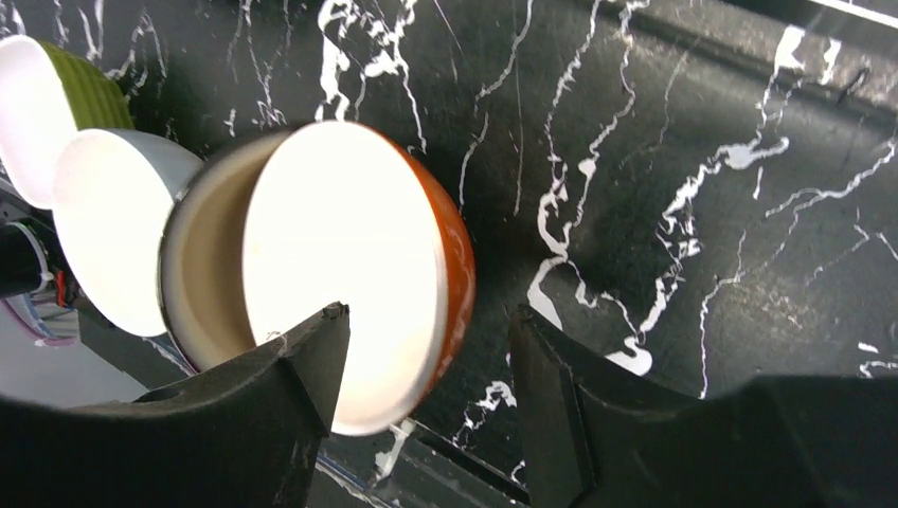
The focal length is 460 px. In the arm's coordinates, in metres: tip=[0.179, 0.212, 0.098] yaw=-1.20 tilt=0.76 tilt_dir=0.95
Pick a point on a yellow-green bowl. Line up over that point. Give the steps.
Yellow-green bowl: at (60, 100)
Where the gripper would land: (427, 311)
Error right in the image ~ -0.286 m
Error up in the image ~ 0.080 m
Image right, in the arm's axes = (cos(yaw), sin(yaw)) = (cos(-1.20), sin(-1.20)) = (0.362, -0.932)
Image up, in the arm's axes = (-sin(yaw), cos(yaw)) = (0.932, 0.362)
Move = error right * image right + error up * image up = -0.286 * (0.362, -0.932) + 0.080 * (0.932, 0.362) = (-0.029, 0.296) m
Target = tip + move = (0.179, 0.212) + (-0.029, 0.296) = (0.150, 0.508) m
Length of the move = sqrt((-0.029)**2 + 0.296**2) = 0.297 m
Already lined up (within 0.02 m)? 0.297 >= 0.02, so no
